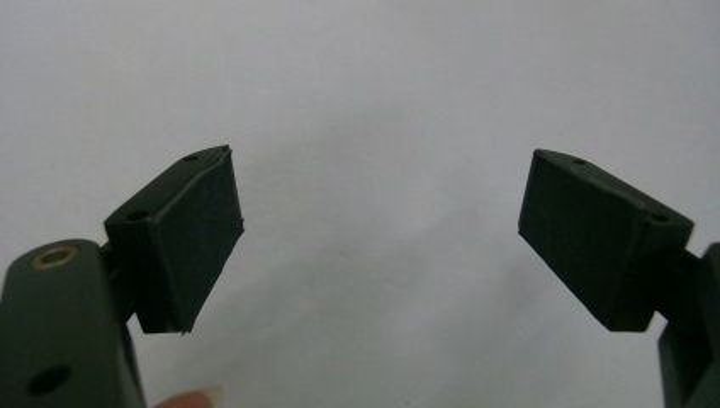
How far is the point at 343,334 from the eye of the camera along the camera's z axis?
11.8 cm

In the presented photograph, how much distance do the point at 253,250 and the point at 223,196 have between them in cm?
4.4

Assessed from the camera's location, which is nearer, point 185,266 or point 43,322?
point 43,322

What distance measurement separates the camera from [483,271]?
128mm

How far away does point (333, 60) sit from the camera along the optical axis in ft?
0.582

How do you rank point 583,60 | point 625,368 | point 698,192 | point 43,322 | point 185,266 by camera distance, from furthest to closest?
point 583,60 > point 698,192 > point 625,368 > point 185,266 > point 43,322

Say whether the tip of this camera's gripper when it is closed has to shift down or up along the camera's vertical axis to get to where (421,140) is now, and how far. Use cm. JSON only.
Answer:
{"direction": "up", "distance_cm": 2.2}

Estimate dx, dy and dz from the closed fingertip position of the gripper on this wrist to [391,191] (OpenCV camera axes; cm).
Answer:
(0.7, 0.0, 3.6)

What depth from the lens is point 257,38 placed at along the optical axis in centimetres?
18.5

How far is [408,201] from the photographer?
0.141 meters

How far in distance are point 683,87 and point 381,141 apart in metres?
0.146

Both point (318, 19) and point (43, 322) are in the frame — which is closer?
point (43, 322)

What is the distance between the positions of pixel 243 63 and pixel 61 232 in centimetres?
10.3

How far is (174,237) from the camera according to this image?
0.072 meters

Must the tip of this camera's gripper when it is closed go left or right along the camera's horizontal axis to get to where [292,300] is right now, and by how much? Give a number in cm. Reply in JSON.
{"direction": "left", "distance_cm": 2.7}

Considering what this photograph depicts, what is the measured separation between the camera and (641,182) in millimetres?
145

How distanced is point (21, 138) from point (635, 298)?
21.9cm

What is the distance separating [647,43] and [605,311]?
0.582ft

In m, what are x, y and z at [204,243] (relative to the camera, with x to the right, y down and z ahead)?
(-0.035, 0.009, 0.083)

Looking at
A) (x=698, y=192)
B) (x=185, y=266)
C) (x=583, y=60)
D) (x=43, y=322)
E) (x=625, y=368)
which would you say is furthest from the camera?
(x=583, y=60)

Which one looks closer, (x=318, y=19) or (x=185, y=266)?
(x=185, y=266)

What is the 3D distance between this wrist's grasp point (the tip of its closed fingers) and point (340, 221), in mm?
33

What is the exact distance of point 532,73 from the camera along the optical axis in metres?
0.174

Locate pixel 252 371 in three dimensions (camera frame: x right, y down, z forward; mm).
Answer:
(-33, 51, 113)

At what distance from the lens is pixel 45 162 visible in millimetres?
149

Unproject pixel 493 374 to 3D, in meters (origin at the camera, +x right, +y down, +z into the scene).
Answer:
(0.041, 0.052, 0.112)

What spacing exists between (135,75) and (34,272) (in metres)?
0.141
